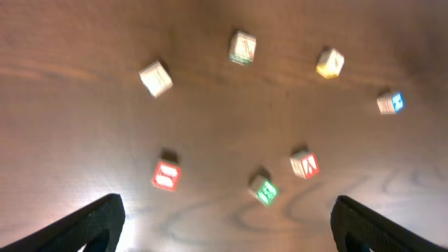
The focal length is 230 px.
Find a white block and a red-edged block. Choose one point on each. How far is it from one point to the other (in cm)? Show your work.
White block: at (329, 67), depth: about 38.5 cm
Red-edged block: at (166, 174), depth: about 30.2 cm
Offset across the image: about 30.3 cm
Depth offset = 38.5 - 30.2 = 8.3 cm
Straight-line distance = sqrt(offset across the image^2 + depth offset^2) = sqrt(30.3^2 + 8.3^2) = 31.4 cm
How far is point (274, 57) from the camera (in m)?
0.382
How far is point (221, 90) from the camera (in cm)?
35.4
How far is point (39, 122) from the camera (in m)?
0.280
